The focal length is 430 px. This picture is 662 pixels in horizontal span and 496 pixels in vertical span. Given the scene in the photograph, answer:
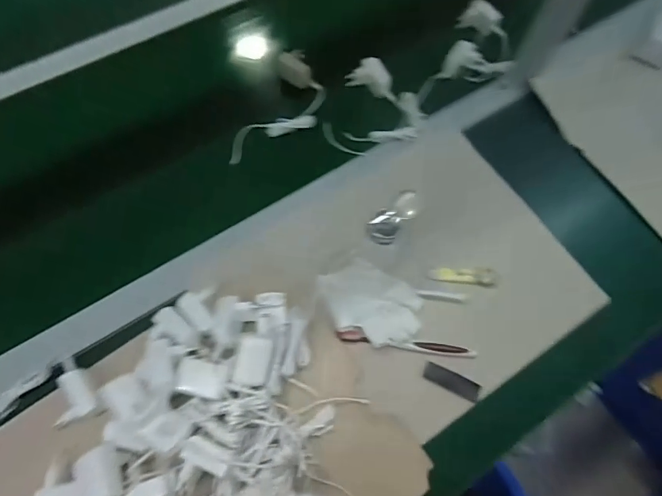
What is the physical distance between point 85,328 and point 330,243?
0.382 meters

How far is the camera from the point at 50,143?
2.255 feet

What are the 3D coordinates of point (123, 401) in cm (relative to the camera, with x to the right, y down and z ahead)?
(-23.5, 17.4, 48.4)

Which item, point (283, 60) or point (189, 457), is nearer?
point (189, 457)

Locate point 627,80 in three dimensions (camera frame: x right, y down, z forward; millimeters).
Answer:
(519, -293, 746)

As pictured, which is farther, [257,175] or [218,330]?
[257,175]

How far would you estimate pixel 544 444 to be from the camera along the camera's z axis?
3.069 ft

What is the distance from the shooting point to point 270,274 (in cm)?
70.1

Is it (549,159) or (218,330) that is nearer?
(218,330)

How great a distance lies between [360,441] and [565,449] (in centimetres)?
57.8

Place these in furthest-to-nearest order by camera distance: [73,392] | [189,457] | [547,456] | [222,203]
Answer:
[547,456] > [222,203] > [73,392] > [189,457]

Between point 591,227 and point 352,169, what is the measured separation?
1.274 feet

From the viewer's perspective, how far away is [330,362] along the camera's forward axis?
0.548 meters

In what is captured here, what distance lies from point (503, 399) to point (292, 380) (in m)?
0.271

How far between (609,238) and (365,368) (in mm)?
423

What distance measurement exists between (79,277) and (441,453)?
0.635 meters

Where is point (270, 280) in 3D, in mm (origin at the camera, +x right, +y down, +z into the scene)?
(-99, 53, 702)

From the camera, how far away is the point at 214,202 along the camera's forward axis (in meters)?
0.687

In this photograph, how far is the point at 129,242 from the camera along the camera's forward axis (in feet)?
2.098

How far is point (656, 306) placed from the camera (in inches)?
23.41

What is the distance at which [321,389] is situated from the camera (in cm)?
53.6

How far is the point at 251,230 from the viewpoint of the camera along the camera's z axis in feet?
2.208

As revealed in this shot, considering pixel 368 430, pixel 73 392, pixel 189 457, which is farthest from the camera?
pixel 368 430
